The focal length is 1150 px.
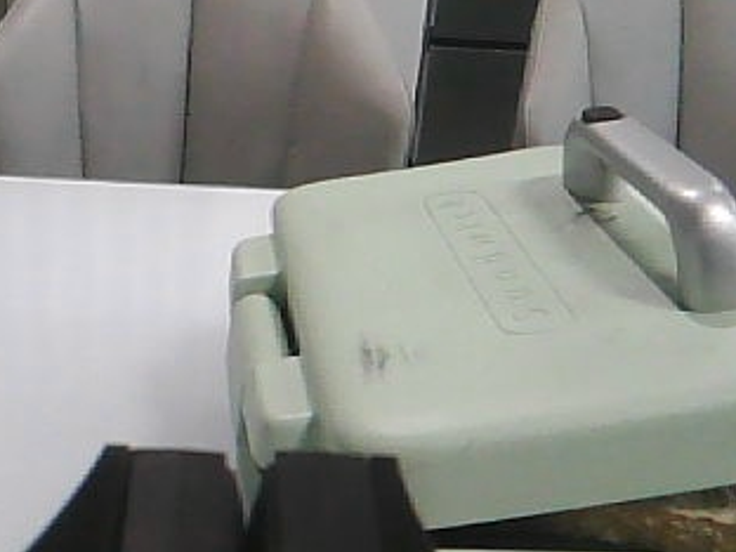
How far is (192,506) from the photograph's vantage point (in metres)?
0.11

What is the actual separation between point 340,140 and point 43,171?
13.07 inches

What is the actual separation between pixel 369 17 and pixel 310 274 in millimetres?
893

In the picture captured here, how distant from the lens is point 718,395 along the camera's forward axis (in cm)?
36.8

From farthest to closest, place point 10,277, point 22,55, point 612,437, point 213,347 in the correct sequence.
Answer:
1. point 22,55
2. point 10,277
3. point 213,347
4. point 612,437

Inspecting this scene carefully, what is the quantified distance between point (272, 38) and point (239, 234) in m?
0.56

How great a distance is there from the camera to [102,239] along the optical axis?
777 millimetres

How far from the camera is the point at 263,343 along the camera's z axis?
0.46 metres

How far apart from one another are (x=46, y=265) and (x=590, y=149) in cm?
37.8

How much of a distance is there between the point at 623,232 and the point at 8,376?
30.8cm

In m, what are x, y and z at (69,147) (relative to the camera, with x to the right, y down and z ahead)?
(-0.337, -0.146, 1.282)

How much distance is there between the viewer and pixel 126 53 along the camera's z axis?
1305mm

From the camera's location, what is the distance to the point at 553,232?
0.48 m

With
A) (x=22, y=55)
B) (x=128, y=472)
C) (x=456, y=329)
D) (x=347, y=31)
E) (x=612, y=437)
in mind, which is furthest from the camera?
(x=347, y=31)

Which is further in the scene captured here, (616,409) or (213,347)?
(213,347)

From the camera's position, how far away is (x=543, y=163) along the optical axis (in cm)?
55.9

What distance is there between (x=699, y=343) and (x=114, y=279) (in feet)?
1.37

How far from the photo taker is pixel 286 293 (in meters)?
0.50

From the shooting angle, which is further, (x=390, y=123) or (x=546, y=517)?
(x=390, y=123)

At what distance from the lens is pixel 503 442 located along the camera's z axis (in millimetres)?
360

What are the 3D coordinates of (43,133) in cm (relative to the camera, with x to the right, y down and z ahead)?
(-35.7, -15.7, 124.7)

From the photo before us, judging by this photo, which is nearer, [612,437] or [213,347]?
[612,437]

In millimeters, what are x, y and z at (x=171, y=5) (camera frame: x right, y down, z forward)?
(-228, -313, 1326)
